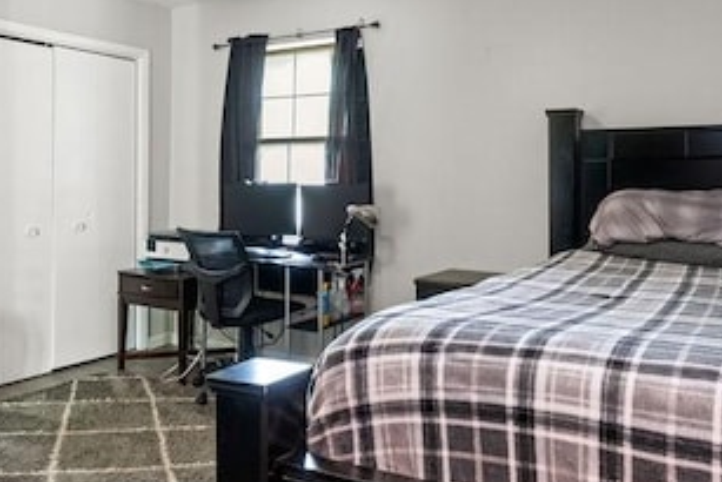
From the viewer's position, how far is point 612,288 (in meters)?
2.14

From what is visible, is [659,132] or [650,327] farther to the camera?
[659,132]

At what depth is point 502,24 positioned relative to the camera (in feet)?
11.8

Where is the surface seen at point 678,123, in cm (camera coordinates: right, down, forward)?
(149, -55, 314)

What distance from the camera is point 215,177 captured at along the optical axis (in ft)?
15.7

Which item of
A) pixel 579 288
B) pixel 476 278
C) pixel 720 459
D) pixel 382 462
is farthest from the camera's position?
pixel 476 278

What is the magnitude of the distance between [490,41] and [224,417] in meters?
2.77

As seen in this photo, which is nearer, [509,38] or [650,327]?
[650,327]

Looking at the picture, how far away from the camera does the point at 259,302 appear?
3851mm

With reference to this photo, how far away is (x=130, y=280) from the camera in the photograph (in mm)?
4275

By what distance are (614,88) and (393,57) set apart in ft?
4.22

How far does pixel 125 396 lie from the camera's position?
12.6ft

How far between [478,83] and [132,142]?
7.89 ft

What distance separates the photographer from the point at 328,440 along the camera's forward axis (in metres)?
1.46

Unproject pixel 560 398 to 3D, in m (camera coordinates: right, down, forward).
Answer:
(0.35, 0.27, 1.22)

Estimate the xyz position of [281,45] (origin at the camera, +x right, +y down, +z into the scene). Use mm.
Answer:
(-508, -1266, 4425)

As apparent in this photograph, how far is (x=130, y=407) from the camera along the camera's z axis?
3666mm

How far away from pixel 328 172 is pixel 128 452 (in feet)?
6.08

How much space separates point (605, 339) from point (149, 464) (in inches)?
89.2

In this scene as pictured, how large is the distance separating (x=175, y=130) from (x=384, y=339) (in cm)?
390

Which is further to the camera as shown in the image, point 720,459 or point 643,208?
point 643,208

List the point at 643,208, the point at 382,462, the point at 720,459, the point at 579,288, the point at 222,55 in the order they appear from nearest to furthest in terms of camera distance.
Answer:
the point at 720,459, the point at 382,462, the point at 579,288, the point at 643,208, the point at 222,55

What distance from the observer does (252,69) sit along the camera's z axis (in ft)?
14.6
